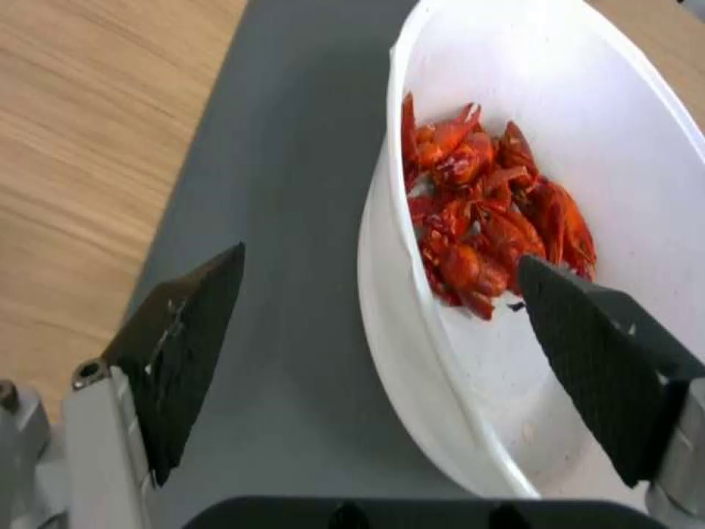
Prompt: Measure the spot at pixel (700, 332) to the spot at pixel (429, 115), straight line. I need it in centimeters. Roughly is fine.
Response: approx. 18 cm

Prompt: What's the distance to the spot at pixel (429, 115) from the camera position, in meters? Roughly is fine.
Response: approx. 0.23 m

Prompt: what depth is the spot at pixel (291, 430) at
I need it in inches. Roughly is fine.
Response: approx. 8 in

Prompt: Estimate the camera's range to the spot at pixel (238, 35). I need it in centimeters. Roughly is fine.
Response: approx. 25 cm

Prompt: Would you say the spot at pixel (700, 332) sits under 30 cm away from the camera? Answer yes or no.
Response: yes

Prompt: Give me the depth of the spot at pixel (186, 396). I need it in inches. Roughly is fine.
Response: approx. 3 in

